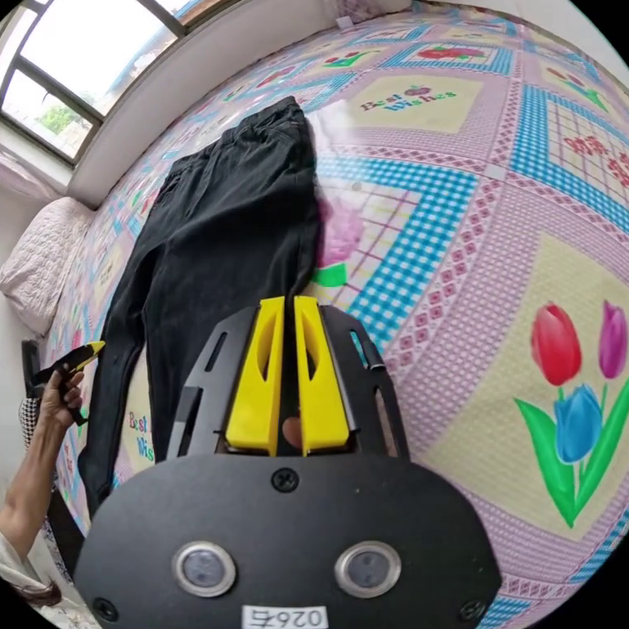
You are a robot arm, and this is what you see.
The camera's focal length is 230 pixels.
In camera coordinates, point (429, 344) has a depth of 12.6cm.
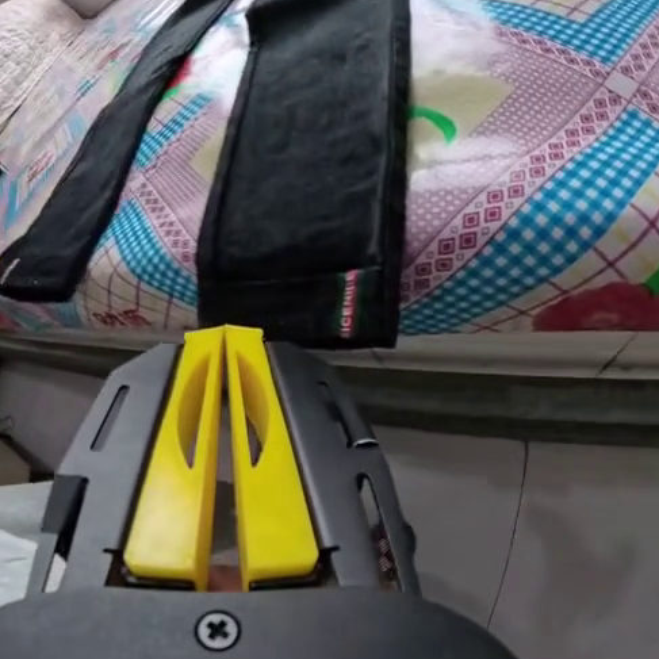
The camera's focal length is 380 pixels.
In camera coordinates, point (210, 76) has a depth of 33.4cm.
